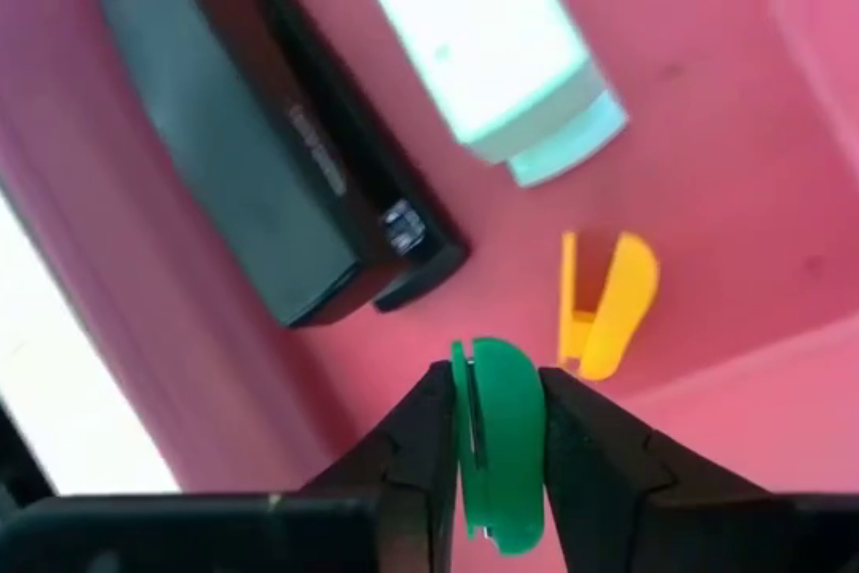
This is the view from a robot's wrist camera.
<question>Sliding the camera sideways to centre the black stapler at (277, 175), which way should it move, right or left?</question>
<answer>left</answer>
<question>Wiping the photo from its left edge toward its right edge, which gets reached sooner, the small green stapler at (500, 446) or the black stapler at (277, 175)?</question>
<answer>the black stapler</answer>
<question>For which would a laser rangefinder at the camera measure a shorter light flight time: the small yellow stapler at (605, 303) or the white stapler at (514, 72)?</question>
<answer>the white stapler</answer>
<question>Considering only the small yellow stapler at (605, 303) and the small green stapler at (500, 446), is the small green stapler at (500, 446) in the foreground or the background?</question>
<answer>the foreground</answer>
